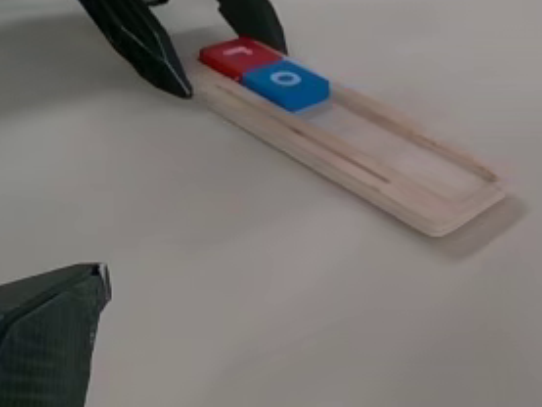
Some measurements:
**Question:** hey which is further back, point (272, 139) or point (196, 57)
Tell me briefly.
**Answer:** Point (196, 57) is deeper.

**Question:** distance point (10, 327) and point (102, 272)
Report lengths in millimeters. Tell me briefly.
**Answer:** 32mm or so.

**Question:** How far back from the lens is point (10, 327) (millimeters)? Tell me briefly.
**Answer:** Close to 75mm.

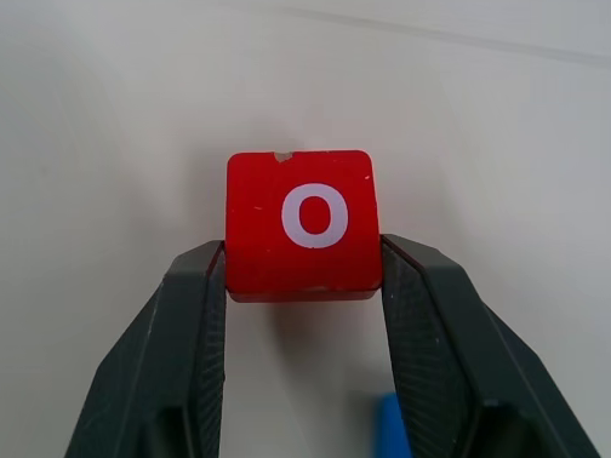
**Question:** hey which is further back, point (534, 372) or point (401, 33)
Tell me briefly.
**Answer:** Point (401, 33) is deeper.

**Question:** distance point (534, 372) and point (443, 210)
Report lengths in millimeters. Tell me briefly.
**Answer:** 75mm or so.

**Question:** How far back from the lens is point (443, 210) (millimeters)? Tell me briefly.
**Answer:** Close to 135mm.

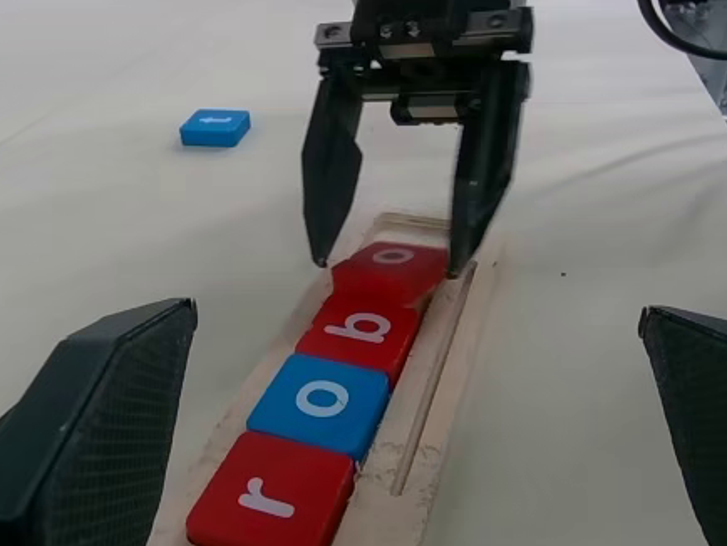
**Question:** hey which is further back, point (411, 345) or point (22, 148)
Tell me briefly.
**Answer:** Point (22, 148) is deeper.

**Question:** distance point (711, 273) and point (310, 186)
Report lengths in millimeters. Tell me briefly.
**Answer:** 159mm or so.

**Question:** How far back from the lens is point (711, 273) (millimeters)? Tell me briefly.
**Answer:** Close to 255mm.

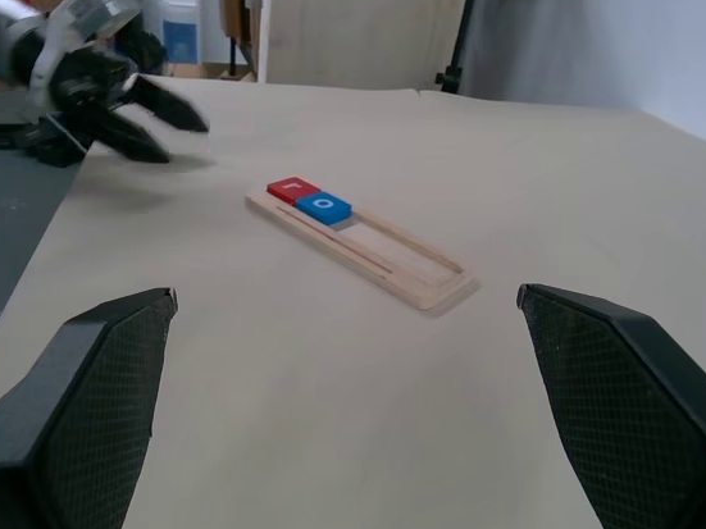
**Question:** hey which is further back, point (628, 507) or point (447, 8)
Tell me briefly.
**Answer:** Point (447, 8) is deeper.

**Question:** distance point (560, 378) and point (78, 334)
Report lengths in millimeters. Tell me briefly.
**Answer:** 78mm or so.

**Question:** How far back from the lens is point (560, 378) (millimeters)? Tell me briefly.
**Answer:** Close to 89mm.

